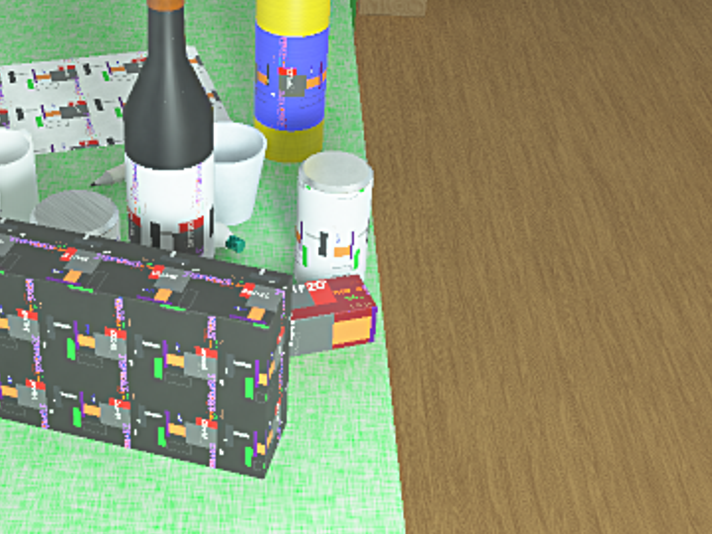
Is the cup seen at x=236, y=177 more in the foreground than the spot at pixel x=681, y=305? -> yep
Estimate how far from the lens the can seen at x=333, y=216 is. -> 106.2 centimeters
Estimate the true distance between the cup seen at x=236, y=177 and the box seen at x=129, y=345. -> 30.8 centimeters
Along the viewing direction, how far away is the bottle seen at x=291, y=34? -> 120.8 centimeters
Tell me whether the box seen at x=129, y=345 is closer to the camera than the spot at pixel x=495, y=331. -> yep
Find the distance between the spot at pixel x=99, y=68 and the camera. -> 144.4 centimeters
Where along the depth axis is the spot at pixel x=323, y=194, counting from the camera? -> 105.1 centimeters
